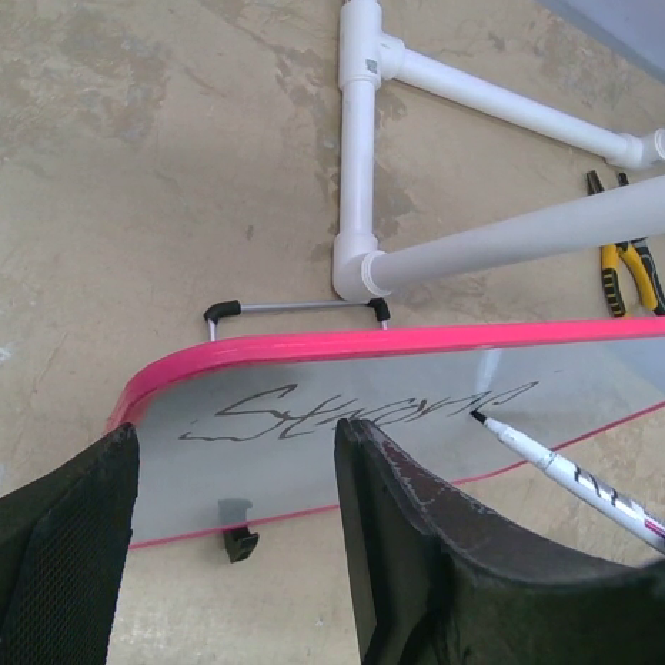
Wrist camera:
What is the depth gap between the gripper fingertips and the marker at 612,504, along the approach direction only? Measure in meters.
approx. 0.020 m
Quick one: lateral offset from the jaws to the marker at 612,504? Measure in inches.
right 5.2 in
